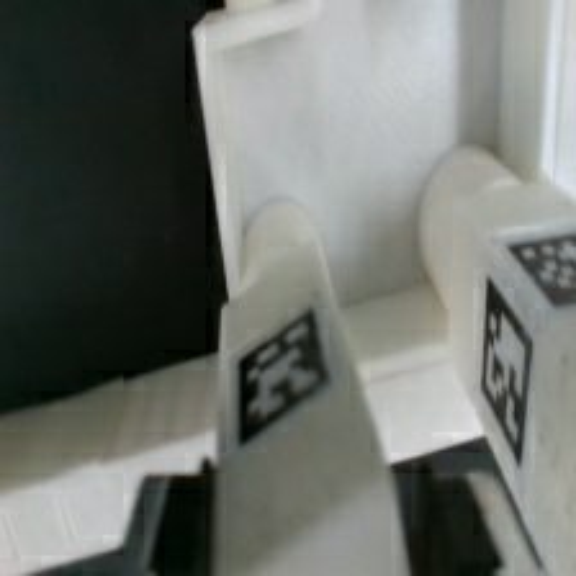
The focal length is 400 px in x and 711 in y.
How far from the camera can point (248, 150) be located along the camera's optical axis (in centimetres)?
14.2

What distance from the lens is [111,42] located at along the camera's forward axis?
0.433 feet

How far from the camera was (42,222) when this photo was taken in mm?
144

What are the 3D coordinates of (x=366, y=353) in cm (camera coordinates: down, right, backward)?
(1.3, 2.5, -13.9)

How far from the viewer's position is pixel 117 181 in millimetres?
142

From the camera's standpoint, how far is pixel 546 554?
87 mm

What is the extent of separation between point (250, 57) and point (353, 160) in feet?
0.14

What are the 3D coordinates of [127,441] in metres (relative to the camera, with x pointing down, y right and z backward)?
(0.030, -0.056, -0.138)

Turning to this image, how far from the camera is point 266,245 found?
13.0cm

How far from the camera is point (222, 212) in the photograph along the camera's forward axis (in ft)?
0.39

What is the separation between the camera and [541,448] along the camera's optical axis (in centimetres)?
8.7

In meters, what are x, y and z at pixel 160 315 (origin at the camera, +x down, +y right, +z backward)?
(0.007, -0.050, -0.155)

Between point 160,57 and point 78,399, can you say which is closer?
point 160,57

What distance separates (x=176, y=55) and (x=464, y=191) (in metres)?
0.10

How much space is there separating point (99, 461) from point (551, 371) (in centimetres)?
12.9

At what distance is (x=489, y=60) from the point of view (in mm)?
140

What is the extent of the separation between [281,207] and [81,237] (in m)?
0.07

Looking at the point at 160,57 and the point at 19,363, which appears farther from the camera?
the point at 19,363

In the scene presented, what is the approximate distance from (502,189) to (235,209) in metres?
0.08

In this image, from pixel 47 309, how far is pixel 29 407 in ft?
0.09
